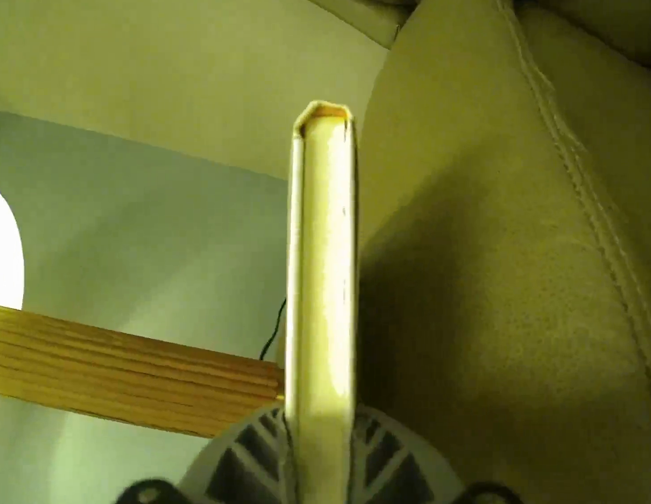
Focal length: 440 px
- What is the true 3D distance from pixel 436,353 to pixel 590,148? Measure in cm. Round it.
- 13 cm
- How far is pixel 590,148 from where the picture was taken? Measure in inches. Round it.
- 8 in
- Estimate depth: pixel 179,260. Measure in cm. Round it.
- 111 cm
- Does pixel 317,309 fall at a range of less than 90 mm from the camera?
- nope
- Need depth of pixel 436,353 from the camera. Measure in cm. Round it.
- 16 cm
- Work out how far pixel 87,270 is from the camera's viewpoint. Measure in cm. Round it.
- 102 cm
